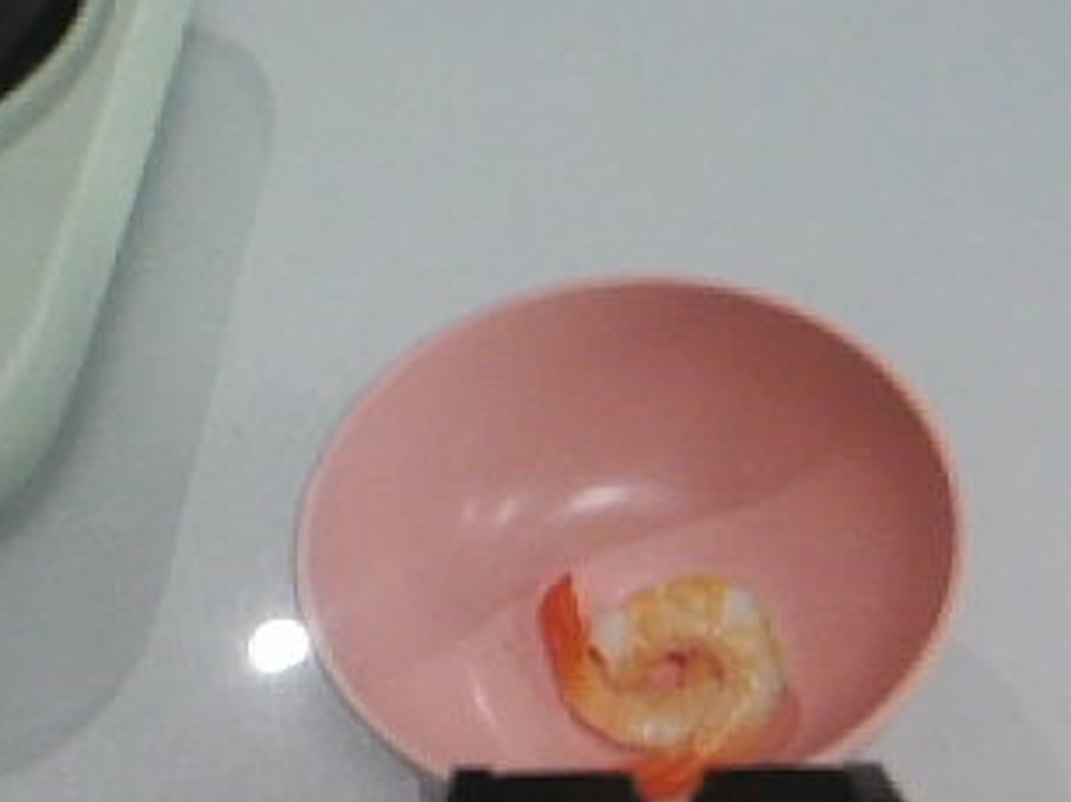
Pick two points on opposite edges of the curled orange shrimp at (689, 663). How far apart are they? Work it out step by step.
Physical span ≈ 4.7 cm
Edges: (568, 704), (770, 636)
Span in the image = √((770 − 568)² + (704 − 636)²) = 213 px
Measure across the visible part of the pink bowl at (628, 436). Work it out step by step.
Physical span ≈ 13.3 cm
Edges: (301, 532), (955, 517)
Span in the image = √((955 − 301)² + (532 − 517)²) = 654 px
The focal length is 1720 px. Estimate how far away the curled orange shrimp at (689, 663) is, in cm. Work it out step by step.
Distance from the camera = focal length × physical span ÷ span in the image = 1720 × 4.7 ÷ 213 = 38.0 cm
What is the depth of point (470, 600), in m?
0.390
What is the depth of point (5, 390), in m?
0.380
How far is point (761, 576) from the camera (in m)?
0.391
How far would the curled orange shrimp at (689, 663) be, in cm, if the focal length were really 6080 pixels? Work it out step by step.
Distance from the camera = focal length × physical span ÷ span in the image = 6080 × 4.7 ÷ 213 = 134.2 cm
